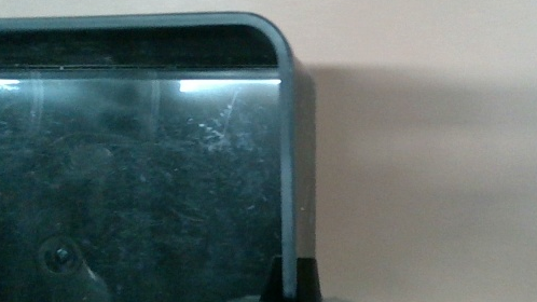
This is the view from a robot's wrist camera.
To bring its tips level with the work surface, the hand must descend 14.3 cm.
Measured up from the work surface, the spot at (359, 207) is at 0.0 cm.
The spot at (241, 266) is 9.5 cm above the work surface.
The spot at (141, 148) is 8.3 cm above the work surface.
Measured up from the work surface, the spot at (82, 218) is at 8.5 cm.
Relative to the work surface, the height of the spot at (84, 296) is 9.1 cm.
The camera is 29.2 cm above the work surface.
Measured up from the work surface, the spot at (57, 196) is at 8.4 cm.
